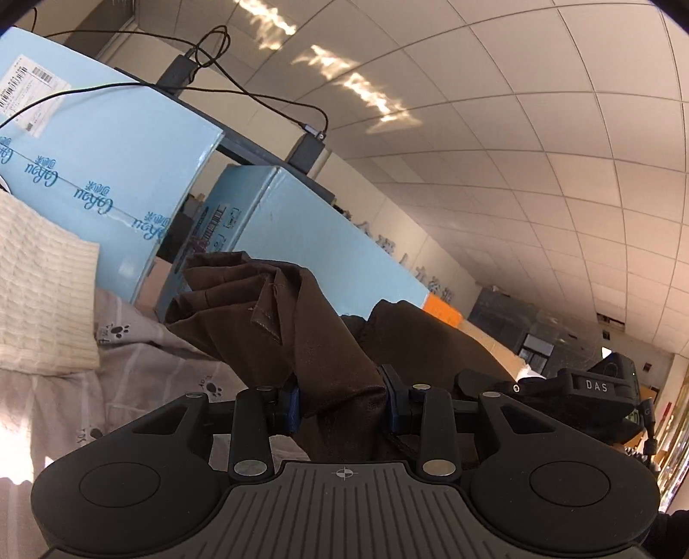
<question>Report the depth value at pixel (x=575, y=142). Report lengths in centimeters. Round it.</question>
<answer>166 cm</answer>
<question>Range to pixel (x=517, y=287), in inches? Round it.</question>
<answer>210 in</answer>
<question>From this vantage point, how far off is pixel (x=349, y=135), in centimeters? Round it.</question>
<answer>347 cm</answer>
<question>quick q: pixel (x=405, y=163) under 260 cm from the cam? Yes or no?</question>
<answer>No</answer>
